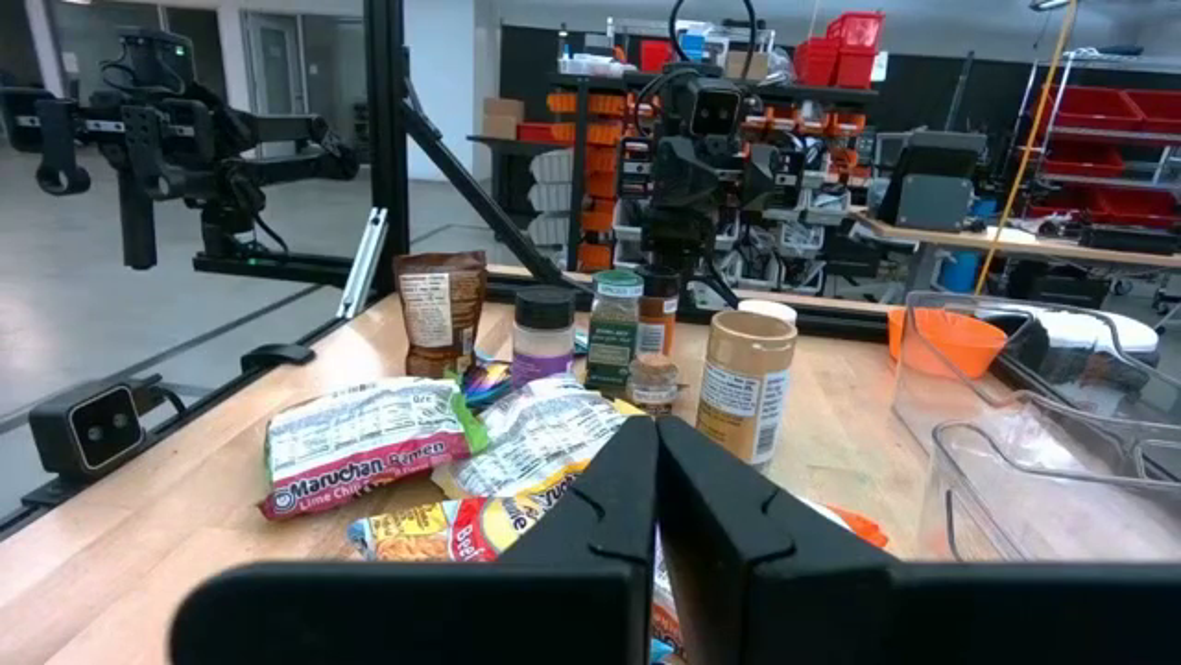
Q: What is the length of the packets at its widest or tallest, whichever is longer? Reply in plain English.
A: 0.125 metres.
